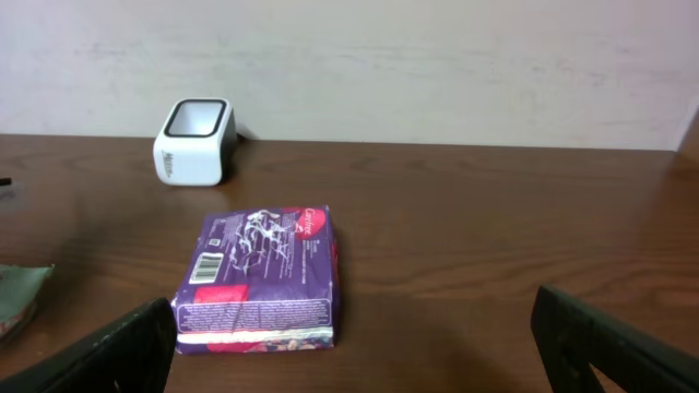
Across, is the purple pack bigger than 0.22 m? no
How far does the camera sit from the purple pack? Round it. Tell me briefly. Somewhere near 0.24 m.
